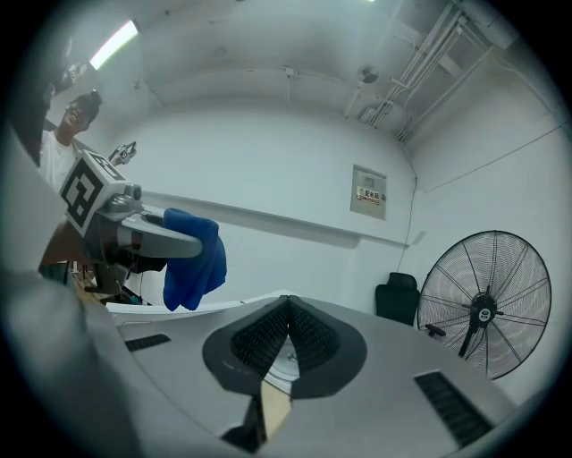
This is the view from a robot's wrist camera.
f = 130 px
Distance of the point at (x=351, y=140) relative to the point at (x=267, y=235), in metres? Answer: Around 1.504 m, point to point.
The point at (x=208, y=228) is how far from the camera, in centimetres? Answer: Close to 15.2 cm.
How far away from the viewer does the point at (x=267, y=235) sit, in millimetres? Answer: It's about 1323 mm away.
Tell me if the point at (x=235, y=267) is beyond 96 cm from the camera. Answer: yes
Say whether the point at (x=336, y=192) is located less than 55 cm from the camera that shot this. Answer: no
